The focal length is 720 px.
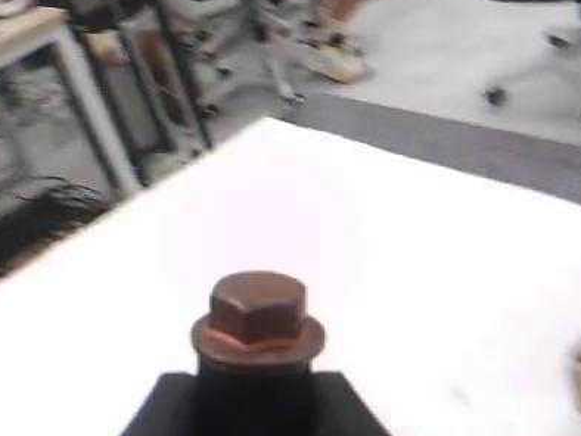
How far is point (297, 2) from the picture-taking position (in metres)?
2.963

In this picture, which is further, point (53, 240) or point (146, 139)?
point (146, 139)

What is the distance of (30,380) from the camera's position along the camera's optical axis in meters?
0.587

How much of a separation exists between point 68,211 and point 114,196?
0.364 m

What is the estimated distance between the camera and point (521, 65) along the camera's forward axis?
8.332 feet

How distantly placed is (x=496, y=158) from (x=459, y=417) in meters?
0.302

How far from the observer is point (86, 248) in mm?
751

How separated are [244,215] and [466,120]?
1.750 meters

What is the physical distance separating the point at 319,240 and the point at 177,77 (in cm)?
194.0

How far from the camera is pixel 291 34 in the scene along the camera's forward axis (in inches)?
118.44

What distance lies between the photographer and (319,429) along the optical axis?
0.100 metres

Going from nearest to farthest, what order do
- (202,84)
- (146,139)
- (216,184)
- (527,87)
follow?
(216,184)
(527,87)
(146,139)
(202,84)

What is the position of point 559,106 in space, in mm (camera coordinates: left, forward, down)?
(-800, 2218, -331)

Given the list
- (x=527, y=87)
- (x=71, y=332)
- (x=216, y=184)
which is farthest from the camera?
(x=527, y=87)

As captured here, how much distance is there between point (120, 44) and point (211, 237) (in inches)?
77.90

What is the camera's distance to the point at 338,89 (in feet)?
9.387

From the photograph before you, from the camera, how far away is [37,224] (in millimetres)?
2139

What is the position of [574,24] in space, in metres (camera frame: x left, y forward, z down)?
(-1.014, 2.676, -0.694)

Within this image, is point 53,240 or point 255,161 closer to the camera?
point 255,161

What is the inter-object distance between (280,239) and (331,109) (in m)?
0.264

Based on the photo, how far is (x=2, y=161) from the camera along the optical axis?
3.190 meters

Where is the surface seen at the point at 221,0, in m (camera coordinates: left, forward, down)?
(0.245, 2.577, -0.775)

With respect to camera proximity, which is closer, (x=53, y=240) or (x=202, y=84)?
(x=53, y=240)
